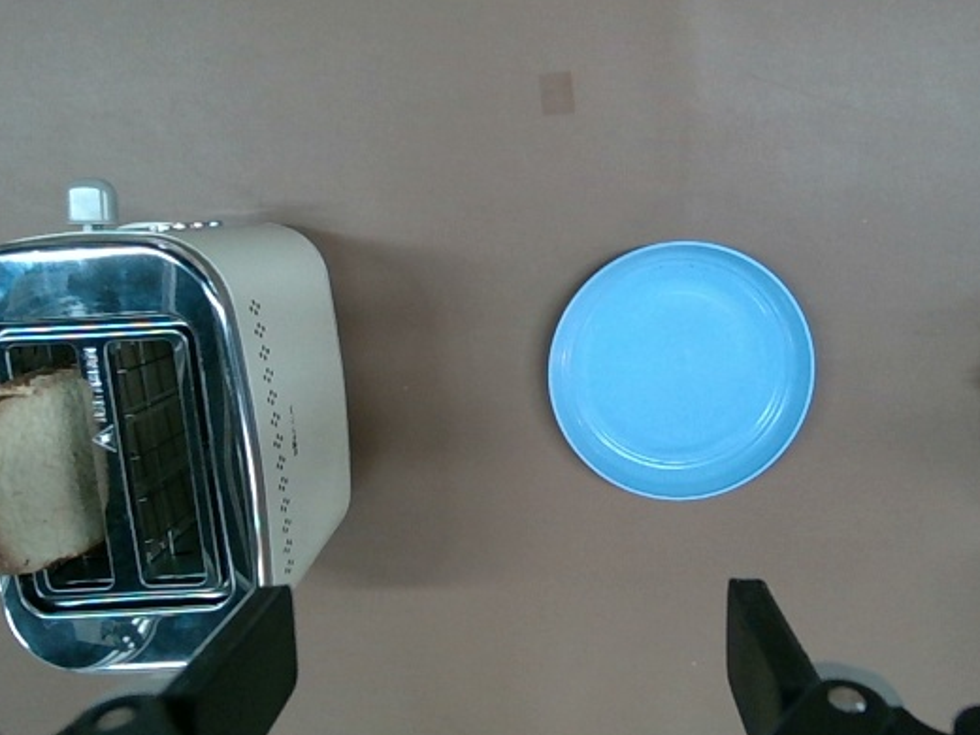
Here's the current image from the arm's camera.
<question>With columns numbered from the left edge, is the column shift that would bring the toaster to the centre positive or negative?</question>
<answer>positive</answer>
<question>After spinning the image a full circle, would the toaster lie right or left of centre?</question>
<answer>left</answer>
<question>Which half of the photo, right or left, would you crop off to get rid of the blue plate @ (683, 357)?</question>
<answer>right</answer>
